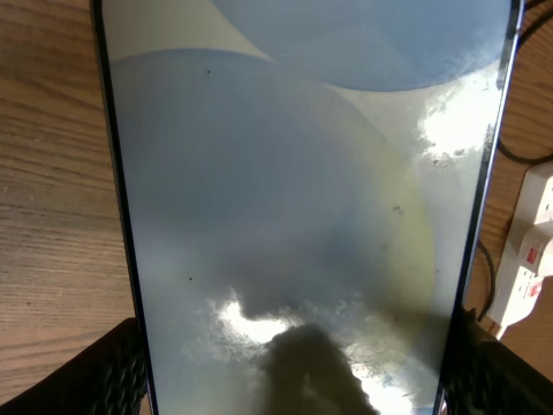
Point 153,96 to point 260,273, how far? [mm] A rough figure will do. Spell it out.
=> forty-two millimetres
Is it more than 110 millimetres from the camera to point 153,96? Return a boolean.
=> false
What's the distance to point 409,217 from the camera position? [mm] A rough figure will do. Spell it out.
=> seventy-eight millimetres
What's the distance from my viewpoint to point 316,193? [mm] A rough figure will do. Spell it out.
=> seventy-six millimetres
What depth does the camera see point 0,366 at? [mm] A rough figure will do. Spell it out.
=> two hundred fifty-three millimetres
depth of point 334,347
[mm] A rough figure will do. Spell it out.
=> eighty-nine millimetres
Give me the range from the camera to point 432,312. [mm] A rough figure will do. Spell it out.
=> eighty-six millimetres
